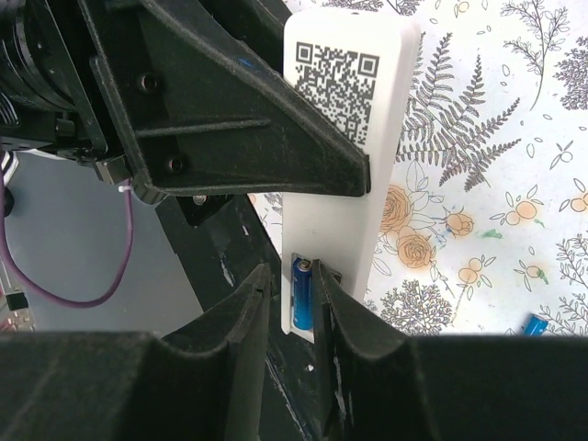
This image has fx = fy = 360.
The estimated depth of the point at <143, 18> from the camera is 11.3 centimeters.
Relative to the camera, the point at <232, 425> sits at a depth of 7.0 centimeters.
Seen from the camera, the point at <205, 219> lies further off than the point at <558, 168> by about 16.2 centimeters.
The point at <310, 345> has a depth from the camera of 34.3 centimeters.
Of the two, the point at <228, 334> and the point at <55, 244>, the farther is the point at <55, 244>.
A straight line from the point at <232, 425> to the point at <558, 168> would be 26.5 centimeters long.
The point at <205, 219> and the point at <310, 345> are 17.6 centimeters apart.
